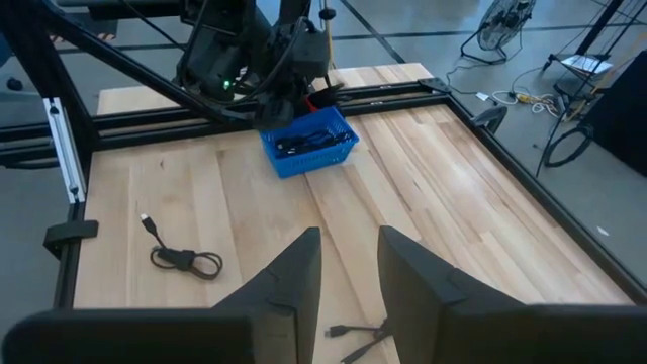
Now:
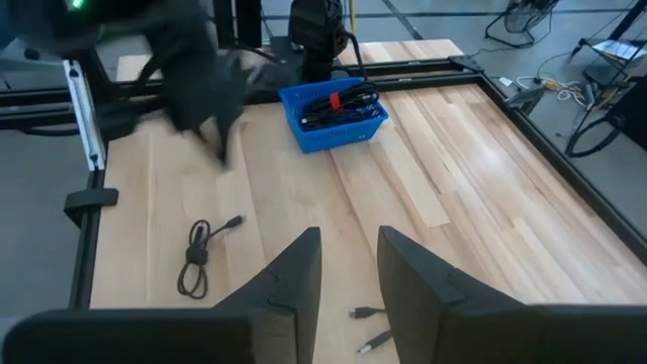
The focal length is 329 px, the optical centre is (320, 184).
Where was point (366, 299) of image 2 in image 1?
[341, 318]
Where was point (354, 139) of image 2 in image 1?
[328, 162]
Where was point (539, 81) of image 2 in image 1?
[514, 95]
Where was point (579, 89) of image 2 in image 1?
[552, 101]
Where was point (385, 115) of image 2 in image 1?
[356, 139]
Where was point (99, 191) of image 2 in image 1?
[79, 224]
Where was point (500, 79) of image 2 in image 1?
[477, 94]
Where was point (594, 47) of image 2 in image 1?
[563, 61]
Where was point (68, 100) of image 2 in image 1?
[48, 135]
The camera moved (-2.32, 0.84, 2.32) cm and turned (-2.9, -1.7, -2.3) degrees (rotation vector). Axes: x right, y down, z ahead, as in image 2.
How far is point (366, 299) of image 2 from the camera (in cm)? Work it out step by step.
Match in image 1: (341, 318)
Lens distortion: small
With the camera's turn undone = (341, 318) rotated by (2.9, 1.7, 2.3) degrees = (345, 300)
Parallax in x = 345 - 366 = -21 px
Pixels from centre = 345 - 320 = 25 px
Depth = (focal length × move right - pixels from centre × move ahead) / parallax = (329 × (-2.32) - 25 × 2.32) / (-21) = (-763.28 - 58) / (-21) = -821.28 / (-21) = 39.1 cm
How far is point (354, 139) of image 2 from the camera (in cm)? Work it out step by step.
Match in image 1: (328, 162)
Lens distortion: small
With the camera's turn undone = (328, 162) rotated by (2.9, 1.7, 2.3) degrees = (339, 146)
Parallax in x = 339 - 354 = -15 px
Pixels from centre = 339 - 320 = 19 px
Depth = (focal length × move right - pixels from centre × move ahead) / parallax = (329 × (-2.32) - 19 × 2.32) / (-15) = (-763.28 - 44.08) / (-15) = -807.36 / (-15) = 53.8 cm
